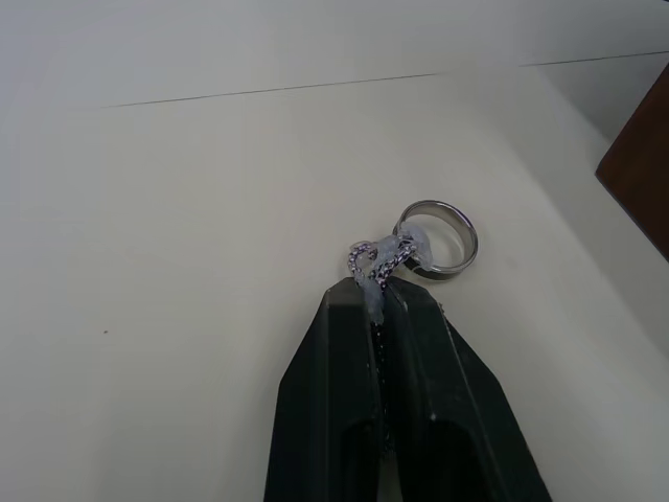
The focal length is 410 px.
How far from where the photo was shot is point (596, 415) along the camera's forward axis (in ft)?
0.299

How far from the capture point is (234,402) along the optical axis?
9.1cm

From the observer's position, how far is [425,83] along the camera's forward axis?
0.178m

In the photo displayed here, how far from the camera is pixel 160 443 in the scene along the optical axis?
0.086 metres

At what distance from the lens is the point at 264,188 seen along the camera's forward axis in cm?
13.3

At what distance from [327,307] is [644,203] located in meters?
0.109

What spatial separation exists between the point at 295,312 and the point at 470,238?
5.3cm

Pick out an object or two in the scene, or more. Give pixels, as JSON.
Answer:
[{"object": "silver ring", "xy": [448, 269]}, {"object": "short silver chain", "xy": [366, 261]}]

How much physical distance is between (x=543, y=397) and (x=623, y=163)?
0.272ft

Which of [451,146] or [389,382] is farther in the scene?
[451,146]

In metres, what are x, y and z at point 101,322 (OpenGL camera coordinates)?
(-0.059, -0.018, -0.104)

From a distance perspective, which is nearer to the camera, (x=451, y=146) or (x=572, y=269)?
(x=572, y=269)

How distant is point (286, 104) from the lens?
0.546ft

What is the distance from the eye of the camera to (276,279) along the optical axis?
111mm

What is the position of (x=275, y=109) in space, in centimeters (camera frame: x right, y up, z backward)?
(-2.4, 5.7, -16.4)

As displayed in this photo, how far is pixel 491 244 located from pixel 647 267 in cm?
4.5

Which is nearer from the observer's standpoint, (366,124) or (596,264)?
(596,264)

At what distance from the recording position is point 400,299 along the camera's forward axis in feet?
0.258
